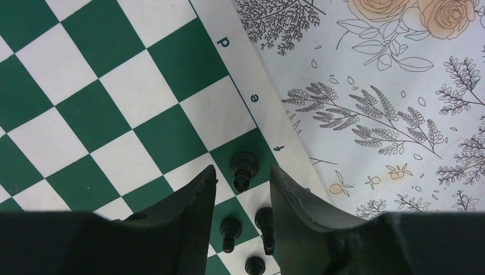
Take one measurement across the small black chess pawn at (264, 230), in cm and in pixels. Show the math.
Real span ~ 3.0 cm
Endpoints: (262, 208), (268, 254)
Span in the image = sqrt((268 - 262)**2 + (254 - 208)**2) = 46 px
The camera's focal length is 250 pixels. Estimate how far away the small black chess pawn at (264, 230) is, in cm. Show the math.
Distance from the camera = focal length * real span / span in the image = 250 * 3.0 / 46 = 16.3 cm
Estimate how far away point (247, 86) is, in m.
0.15
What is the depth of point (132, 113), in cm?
16.0
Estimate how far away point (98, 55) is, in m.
0.15
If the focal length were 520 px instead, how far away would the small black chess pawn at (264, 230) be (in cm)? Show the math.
Distance from the camera = focal length * real span / span in the image = 520 * 3.0 / 46 = 33.9 cm
